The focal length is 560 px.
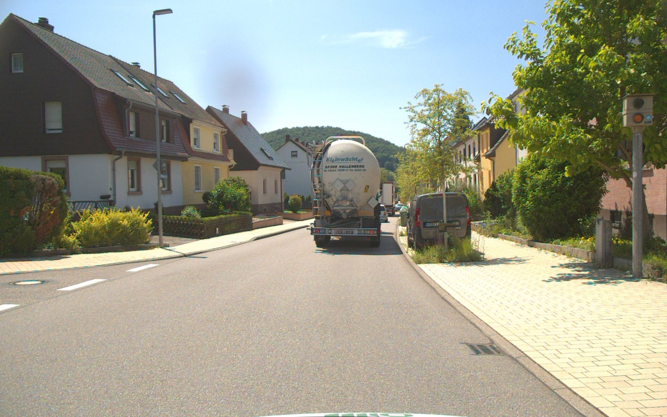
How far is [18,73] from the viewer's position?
2658cm

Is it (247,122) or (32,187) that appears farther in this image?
(247,122)

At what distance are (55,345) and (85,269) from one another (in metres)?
7.88

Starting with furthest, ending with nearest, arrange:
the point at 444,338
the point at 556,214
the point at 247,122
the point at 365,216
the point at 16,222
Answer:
the point at 247,122 > the point at 365,216 > the point at 556,214 > the point at 16,222 > the point at 444,338

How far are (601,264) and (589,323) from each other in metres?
5.69

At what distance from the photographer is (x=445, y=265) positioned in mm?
14429

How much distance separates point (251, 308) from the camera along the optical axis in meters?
8.69

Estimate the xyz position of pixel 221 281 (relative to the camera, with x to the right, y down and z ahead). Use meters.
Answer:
(-2.45, 1.52, 11.70)

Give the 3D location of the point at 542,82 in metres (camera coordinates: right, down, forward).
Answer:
(4.85, -2.79, 13.36)

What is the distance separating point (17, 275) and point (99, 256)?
4.29m

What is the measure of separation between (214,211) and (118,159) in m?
8.17

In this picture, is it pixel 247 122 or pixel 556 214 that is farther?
pixel 247 122

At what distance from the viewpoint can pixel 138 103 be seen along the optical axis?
92.7ft

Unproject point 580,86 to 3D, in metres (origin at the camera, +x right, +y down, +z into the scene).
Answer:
(5.68, -2.67, 13.19)

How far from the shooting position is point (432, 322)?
299 inches

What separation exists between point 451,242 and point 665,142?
6957 millimetres

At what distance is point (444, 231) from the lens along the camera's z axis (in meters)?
16.2

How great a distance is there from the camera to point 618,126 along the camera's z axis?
11394mm

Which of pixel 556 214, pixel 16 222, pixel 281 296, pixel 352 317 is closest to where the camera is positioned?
pixel 352 317

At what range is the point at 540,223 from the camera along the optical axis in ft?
58.3

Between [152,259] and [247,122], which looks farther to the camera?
[247,122]

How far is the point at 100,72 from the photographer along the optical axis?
29357 millimetres

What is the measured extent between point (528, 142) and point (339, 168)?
781cm
